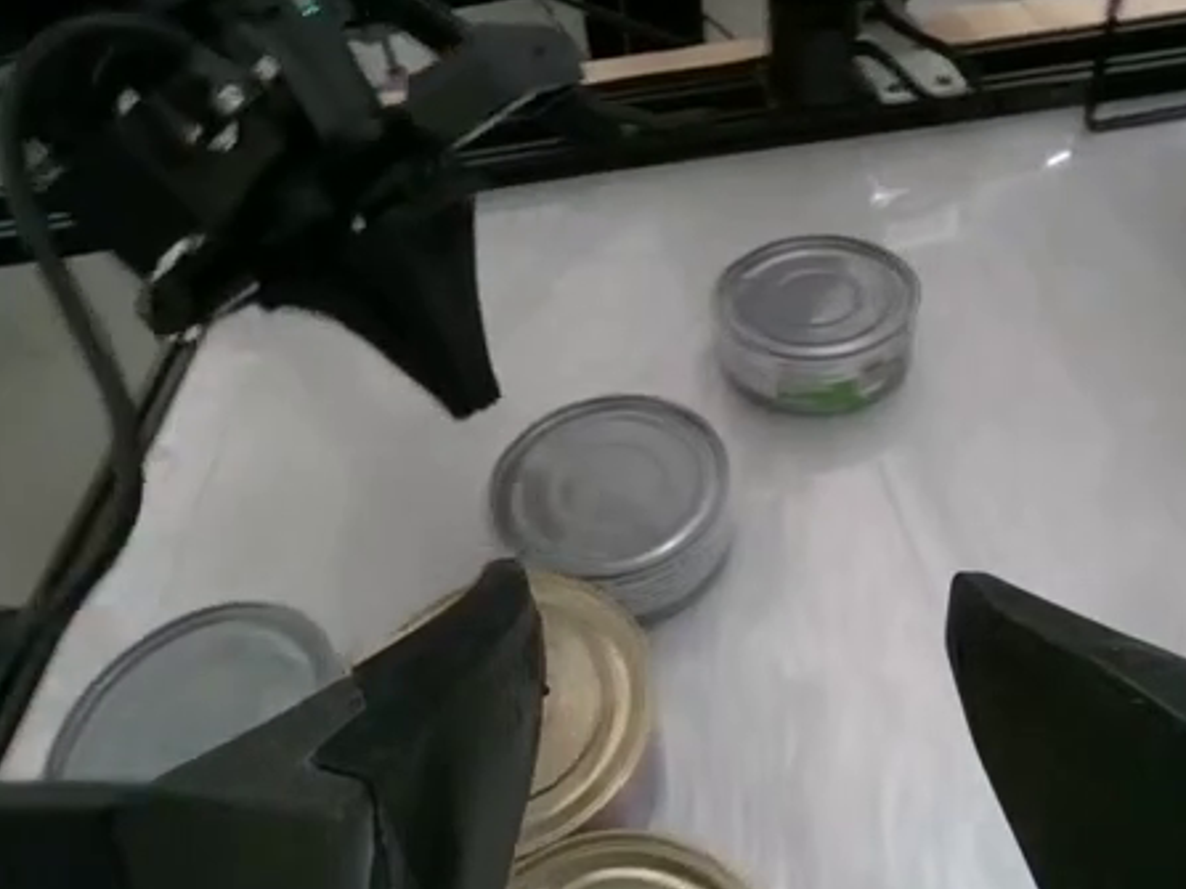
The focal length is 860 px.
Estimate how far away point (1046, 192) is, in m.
0.464
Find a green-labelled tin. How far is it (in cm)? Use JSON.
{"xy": [818, 319], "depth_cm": 35.8}
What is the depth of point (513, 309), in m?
0.444
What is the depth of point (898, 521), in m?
0.322
